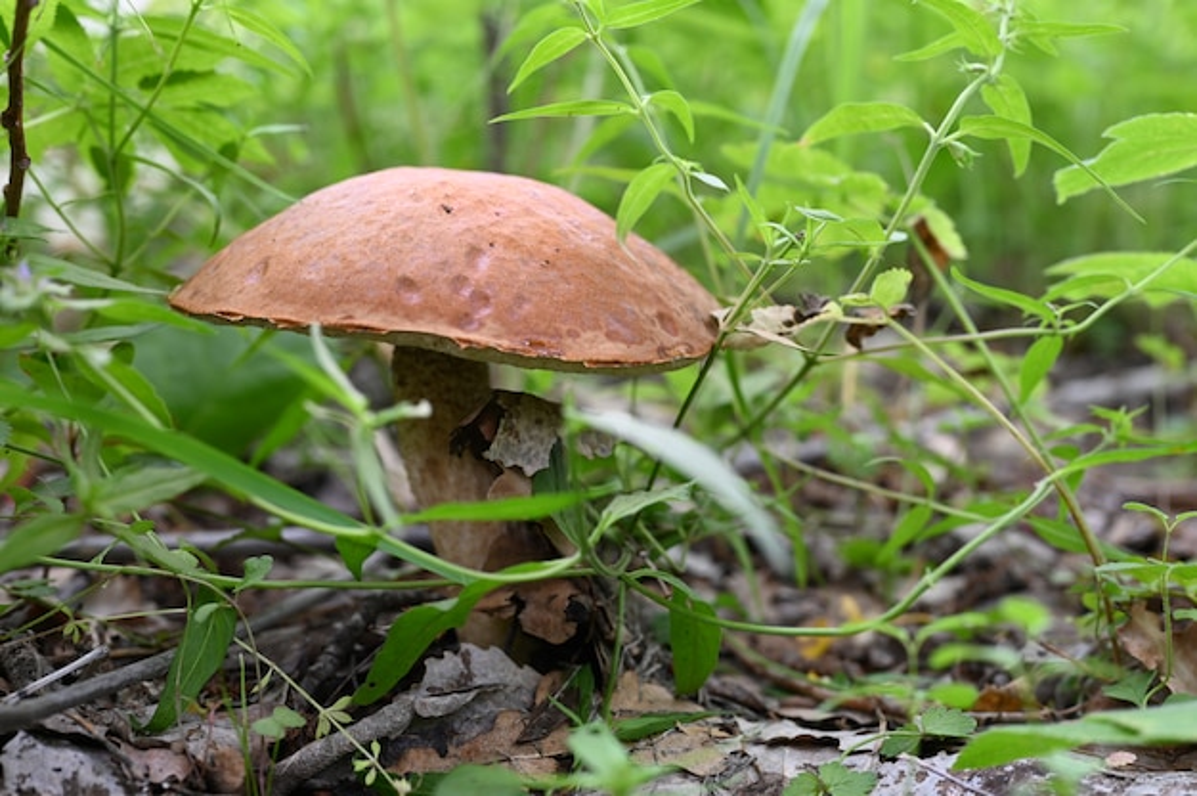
What would the mushroom cap located at x=461, y=276 measure tip to tip? I need it in meters. Tell me briefly.
around 0.123 m

How wide should I open the fingers to get around the mushroom stem located at x=435, y=446? I need it in meters. Tell me briefly.
The mushroom stem located at x=435, y=446: about 0.026 m.

distance the mushroom stem located at x=435, y=446 and the broad green leaf located at x=696, y=471
I need it in meters. Tell me briefly.
They're about 0.154 m apart.

depth check: the mushroom stem located at x=435, y=446 vs the broad green leaf located at x=696, y=471, which is farther
Tell me briefly.
That would be the mushroom stem.

With the gripper opened to 0.021 m, will the curled dry leaf located at x=777, y=322 fit between the fingers?
yep

Report the point-to-point distance between the mushroom cap located at x=461, y=276 and the curled dry leaf located at x=777, y=322. I need it in meters. Tell me briefly.
Roughly 0.086 m in a straight line.

